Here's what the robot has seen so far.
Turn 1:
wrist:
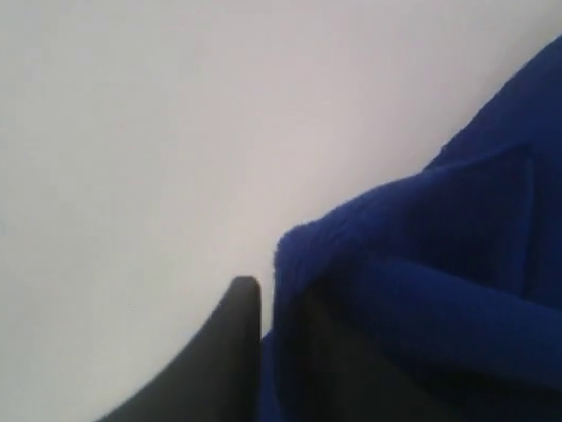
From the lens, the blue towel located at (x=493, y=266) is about 6.5 in away.
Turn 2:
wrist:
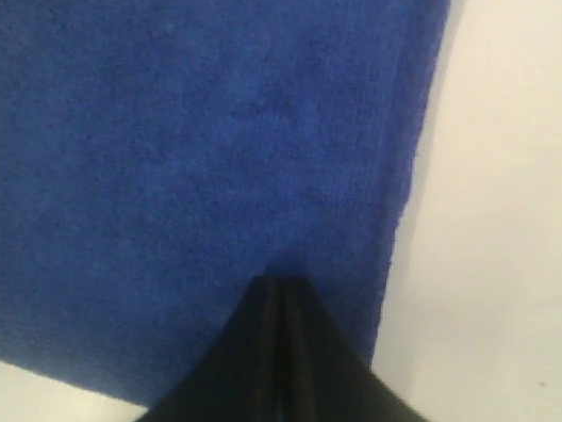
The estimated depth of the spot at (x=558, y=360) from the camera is 4.9 in.
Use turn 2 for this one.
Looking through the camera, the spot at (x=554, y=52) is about 4.1 in away.
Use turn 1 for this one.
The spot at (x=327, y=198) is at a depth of 7.7 in.
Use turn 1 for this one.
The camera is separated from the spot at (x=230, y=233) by 8.1 in.
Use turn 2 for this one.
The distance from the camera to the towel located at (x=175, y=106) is 5.2 in.
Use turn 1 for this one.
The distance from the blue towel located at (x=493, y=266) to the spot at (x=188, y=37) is 6.3 in.
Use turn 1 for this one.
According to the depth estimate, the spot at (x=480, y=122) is 7.1 in from the camera.
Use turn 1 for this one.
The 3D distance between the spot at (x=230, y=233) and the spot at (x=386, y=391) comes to 5.3 in.
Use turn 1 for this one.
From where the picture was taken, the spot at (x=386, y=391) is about 3.0 in away.
